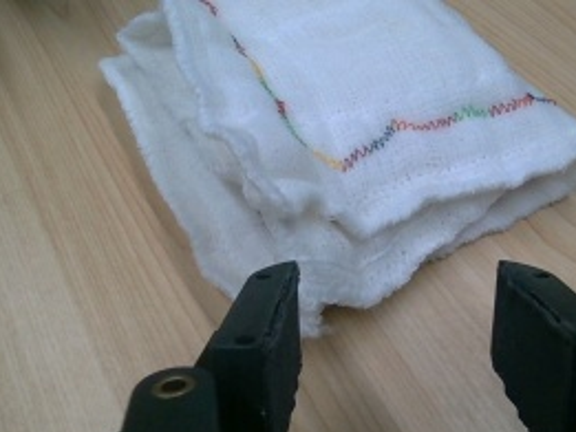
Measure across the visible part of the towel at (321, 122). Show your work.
Physical size ≈ 12.3 cm
Opposite edges: (173, 206), (475, 36)
Size in pixels = sqrt((475 - 173)^2 + (206 - 36)^2) = 347 px
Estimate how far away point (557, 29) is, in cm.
23.7
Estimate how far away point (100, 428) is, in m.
0.130
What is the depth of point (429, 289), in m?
0.159
